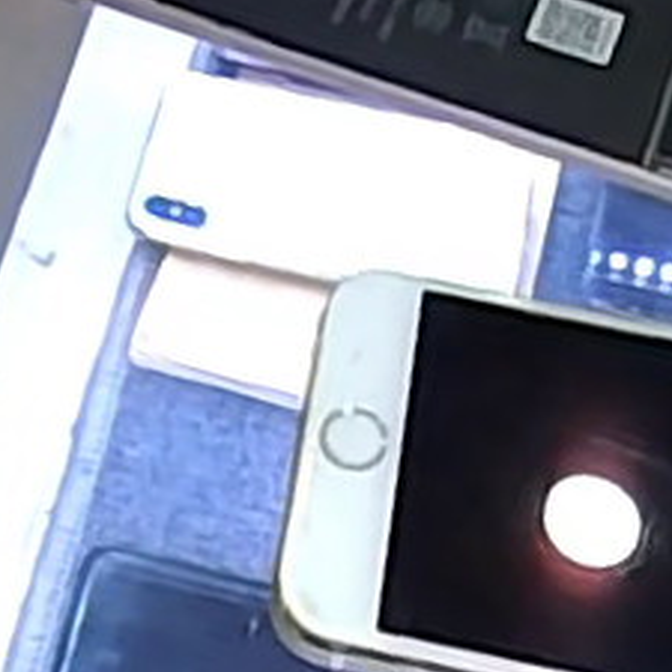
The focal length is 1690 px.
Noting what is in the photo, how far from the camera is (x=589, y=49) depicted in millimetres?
323

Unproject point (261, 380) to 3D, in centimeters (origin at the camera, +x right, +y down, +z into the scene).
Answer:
(-2.6, 1.5, 58.8)

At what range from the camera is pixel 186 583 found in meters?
0.549

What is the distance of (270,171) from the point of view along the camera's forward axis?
2.030 feet

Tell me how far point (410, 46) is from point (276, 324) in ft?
0.937

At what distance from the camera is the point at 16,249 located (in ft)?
2.054

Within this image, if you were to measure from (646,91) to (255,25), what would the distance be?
0.243 ft

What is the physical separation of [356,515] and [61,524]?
0.314m

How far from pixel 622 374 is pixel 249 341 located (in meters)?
0.321

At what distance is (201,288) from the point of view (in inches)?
23.69

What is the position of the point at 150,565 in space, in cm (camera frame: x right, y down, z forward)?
(-6.0, 7.4, 55.3)

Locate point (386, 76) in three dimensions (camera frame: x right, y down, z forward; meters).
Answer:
(0.010, -0.048, 0.312)

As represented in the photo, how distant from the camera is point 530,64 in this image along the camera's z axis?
0.319 metres

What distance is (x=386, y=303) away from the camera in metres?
0.283

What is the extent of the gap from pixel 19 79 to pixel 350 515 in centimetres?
38.5

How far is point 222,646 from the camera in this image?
1.766 feet

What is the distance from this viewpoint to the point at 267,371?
58.9 cm
